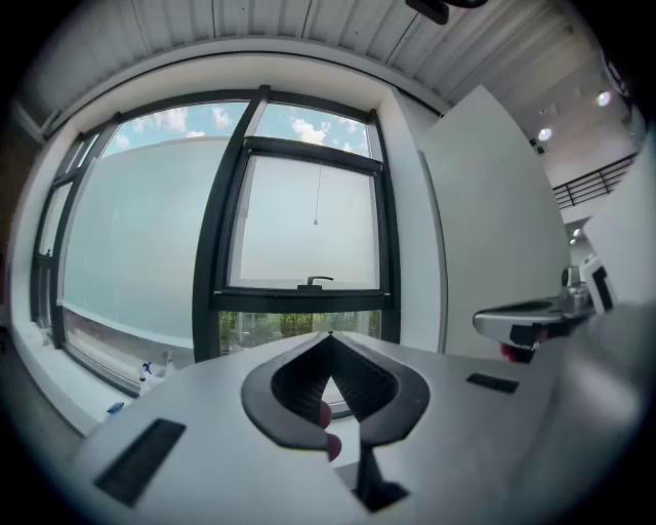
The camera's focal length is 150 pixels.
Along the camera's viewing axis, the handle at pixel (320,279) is seven hundred fifty-six millimetres out.
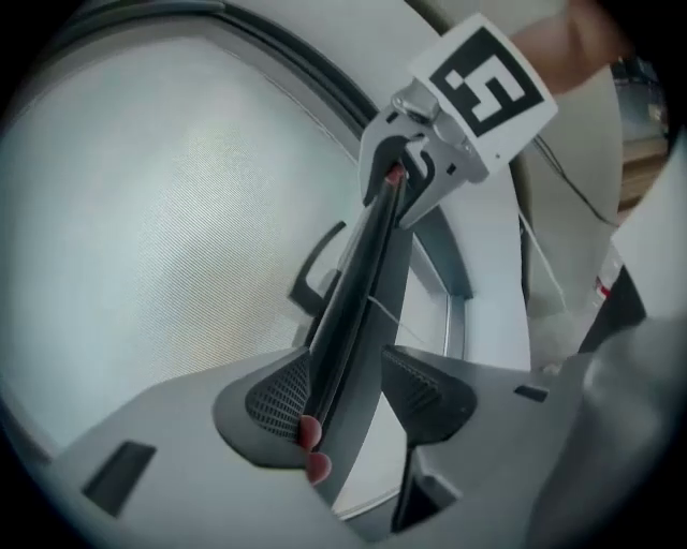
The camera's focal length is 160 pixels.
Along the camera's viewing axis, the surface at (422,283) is five hundred seventy-three millimetres out.
